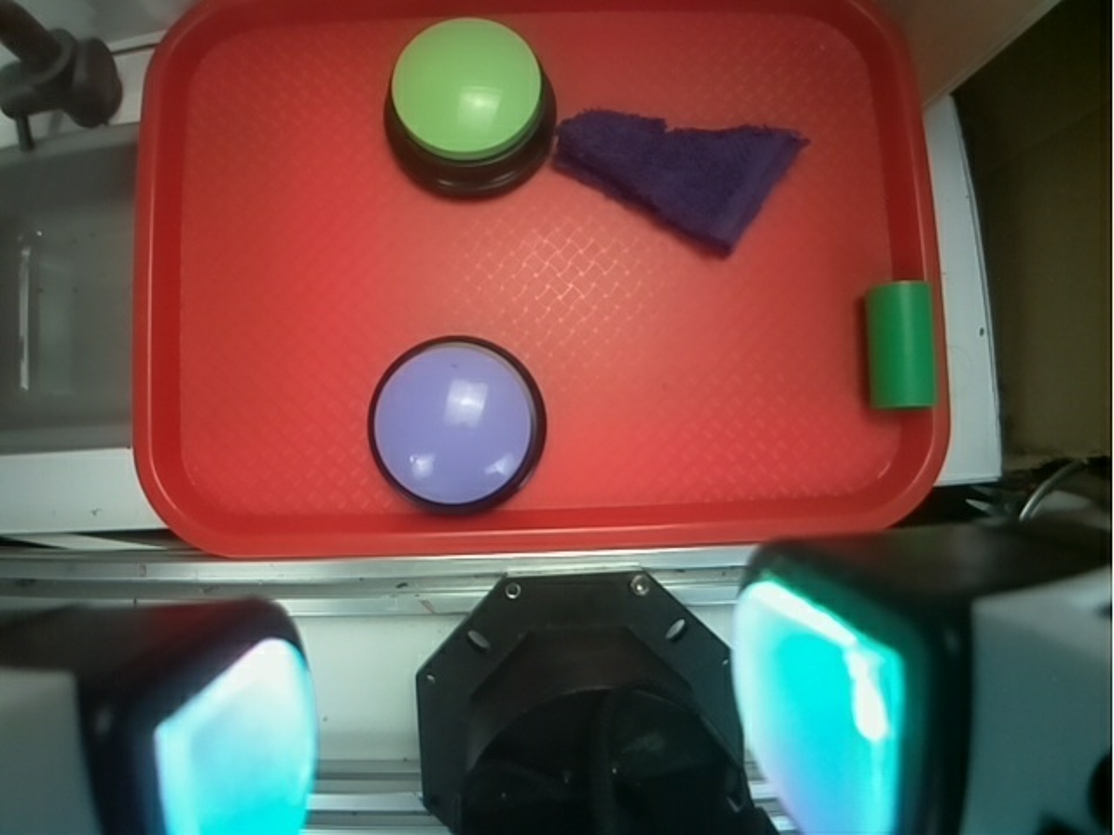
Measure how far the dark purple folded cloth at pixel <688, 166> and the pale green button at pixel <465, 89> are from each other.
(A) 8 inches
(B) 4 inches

B

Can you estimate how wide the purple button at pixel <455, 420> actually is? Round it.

3 inches

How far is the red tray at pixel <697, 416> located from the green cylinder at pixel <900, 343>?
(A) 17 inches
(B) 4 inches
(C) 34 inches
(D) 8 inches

B

